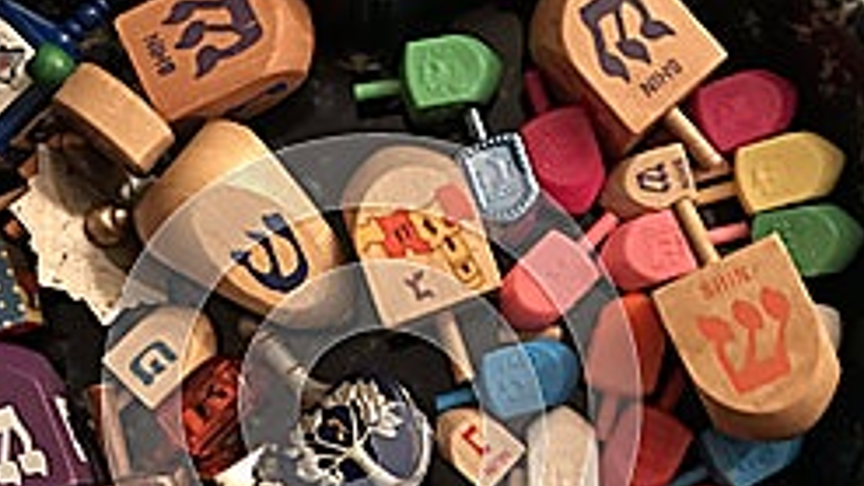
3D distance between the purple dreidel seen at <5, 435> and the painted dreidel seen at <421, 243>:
4.6 in
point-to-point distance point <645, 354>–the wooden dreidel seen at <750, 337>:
1.4 in
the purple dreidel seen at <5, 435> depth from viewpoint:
36.4 in
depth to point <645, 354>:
36.7 in
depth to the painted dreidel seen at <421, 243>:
36.6 in
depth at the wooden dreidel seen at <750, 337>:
35.8 in
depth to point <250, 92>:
37.0 in
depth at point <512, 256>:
37.1 in
